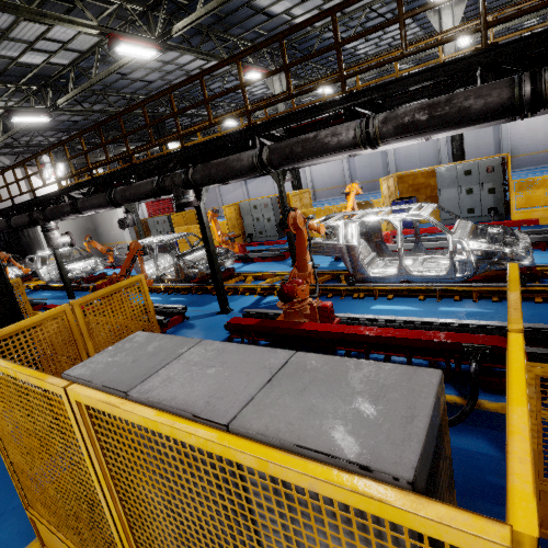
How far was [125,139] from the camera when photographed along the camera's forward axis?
8.96 m

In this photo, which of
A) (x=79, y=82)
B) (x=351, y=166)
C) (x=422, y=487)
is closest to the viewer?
(x=422, y=487)

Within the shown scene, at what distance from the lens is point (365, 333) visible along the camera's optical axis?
532cm

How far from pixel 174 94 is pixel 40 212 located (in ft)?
41.9

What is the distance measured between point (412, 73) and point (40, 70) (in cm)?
1524

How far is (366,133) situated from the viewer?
5.31 m

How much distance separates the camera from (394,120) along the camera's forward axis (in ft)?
16.7

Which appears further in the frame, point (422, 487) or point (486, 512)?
point (486, 512)

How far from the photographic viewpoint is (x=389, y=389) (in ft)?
4.75

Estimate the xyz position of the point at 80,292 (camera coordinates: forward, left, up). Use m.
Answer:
(15.35, 8.61, -0.79)

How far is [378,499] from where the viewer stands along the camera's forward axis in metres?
0.95

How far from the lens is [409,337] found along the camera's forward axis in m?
4.98

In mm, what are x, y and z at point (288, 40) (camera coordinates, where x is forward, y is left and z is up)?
(16146, -679, 11061)

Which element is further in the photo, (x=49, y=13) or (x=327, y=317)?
(x=49, y=13)

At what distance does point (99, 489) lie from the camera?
82.4 inches

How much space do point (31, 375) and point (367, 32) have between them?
6.16 meters

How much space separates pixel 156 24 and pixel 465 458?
14774mm

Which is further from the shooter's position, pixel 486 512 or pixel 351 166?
pixel 351 166

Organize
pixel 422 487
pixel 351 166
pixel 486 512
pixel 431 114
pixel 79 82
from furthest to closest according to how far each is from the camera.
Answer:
pixel 351 166 > pixel 79 82 > pixel 431 114 > pixel 486 512 > pixel 422 487

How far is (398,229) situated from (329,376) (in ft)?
20.8

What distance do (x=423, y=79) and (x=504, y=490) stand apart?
5.22 meters

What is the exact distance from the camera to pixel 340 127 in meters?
5.58

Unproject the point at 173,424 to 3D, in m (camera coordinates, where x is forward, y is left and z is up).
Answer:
(1.41, 0.40, -0.60)
